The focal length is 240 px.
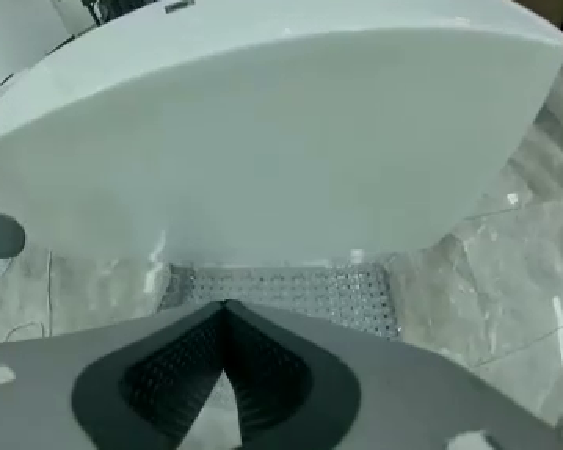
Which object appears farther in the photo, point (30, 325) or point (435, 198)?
point (30, 325)

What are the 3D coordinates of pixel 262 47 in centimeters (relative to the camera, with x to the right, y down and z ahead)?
(-1.1, -16.7, 18.7)

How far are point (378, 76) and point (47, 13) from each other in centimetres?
497.6

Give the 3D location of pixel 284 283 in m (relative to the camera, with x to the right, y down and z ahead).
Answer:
(0.011, 0.155, 0.639)

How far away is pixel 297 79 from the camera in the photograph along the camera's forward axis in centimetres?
21.9

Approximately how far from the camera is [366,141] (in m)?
0.302

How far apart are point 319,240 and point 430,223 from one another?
0.255m

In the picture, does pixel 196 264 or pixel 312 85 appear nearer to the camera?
pixel 312 85

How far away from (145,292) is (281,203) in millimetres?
565

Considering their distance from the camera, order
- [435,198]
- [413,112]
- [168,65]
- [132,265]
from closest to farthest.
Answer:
1. [168,65]
2. [413,112]
3. [435,198]
4. [132,265]

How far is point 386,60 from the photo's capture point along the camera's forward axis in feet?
0.670

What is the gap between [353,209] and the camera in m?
0.444

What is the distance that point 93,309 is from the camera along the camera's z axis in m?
0.657

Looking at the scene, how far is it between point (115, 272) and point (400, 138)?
90.2cm

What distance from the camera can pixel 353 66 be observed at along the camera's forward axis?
0.210 metres

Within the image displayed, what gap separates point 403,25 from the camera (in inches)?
7.02

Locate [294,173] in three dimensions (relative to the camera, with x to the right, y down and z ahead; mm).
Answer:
(20, -76, 350)

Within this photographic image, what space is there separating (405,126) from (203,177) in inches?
11.64

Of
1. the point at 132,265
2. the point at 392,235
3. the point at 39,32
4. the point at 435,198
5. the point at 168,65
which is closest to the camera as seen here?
the point at 168,65

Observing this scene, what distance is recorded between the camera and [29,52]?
61.28 inches

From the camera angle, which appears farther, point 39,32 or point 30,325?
point 39,32

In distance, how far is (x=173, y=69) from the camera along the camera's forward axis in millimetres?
194

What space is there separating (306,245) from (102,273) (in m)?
0.731
